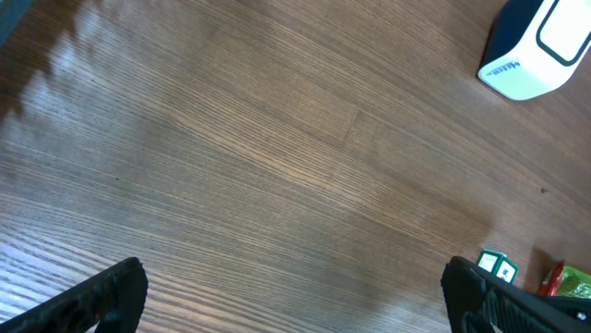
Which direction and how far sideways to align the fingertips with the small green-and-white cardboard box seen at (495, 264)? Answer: Right by 246 mm.
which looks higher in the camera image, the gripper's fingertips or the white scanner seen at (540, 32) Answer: The white scanner seen at (540, 32).
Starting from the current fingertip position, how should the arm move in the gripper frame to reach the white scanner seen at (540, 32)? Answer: Right by 268 mm; up by 61 mm; forward by 288 mm.
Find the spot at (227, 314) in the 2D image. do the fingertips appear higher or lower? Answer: Higher.
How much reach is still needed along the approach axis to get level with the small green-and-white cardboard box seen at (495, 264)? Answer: 208 mm.
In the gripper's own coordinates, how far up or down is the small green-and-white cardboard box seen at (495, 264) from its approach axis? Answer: Down by 197 mm.
